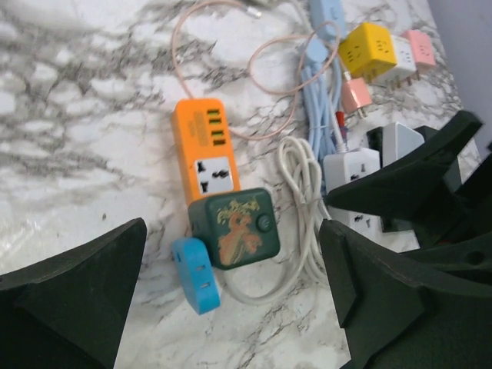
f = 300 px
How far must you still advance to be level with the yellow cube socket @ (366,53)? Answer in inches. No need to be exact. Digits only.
13

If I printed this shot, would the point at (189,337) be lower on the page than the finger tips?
yes

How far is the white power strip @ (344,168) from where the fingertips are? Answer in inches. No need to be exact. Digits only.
9

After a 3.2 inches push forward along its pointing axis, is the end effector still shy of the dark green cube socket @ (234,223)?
no

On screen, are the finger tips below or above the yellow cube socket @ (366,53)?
below

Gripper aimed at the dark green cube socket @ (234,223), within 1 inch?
no

